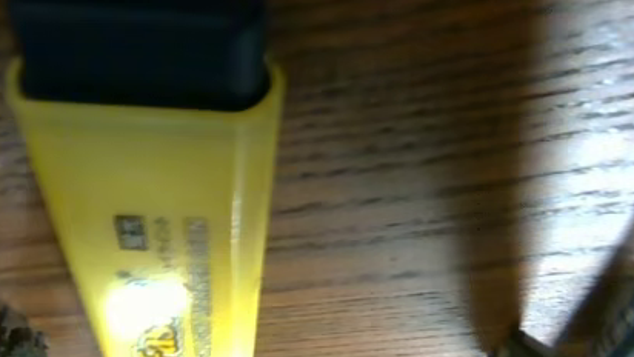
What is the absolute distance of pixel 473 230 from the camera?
78 mm

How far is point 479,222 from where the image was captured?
0.076 m

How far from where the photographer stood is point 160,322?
0.068 metres

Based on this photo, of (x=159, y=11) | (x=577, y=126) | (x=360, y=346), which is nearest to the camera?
(x=159, y=11)

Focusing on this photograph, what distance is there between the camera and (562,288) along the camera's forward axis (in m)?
0.089

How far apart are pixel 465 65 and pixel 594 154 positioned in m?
0.024

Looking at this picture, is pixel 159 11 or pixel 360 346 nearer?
pixel 159 11

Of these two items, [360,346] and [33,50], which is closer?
[33,50]

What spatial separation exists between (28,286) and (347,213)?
58mm

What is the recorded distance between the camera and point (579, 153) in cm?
6.8

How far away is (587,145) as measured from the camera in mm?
67

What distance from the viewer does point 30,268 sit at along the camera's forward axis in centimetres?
8.0

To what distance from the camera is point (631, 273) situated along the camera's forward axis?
87mm

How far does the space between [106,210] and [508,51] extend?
48 mm

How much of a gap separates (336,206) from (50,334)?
0.066 metres

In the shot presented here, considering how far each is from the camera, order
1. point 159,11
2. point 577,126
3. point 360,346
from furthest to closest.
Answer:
point 360,346 → point 577,126 → point 159,11

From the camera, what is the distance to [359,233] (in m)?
0.077

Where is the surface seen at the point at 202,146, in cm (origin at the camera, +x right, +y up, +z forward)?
(-1.1, 0.3, 4.9)

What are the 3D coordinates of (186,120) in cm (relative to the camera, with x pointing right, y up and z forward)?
(-1.3, 0.6, 4.7)

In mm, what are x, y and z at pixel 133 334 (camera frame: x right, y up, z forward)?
(-26, -22, 70)

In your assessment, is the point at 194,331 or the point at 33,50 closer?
the point at 33,50

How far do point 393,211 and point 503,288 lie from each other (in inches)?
1.13
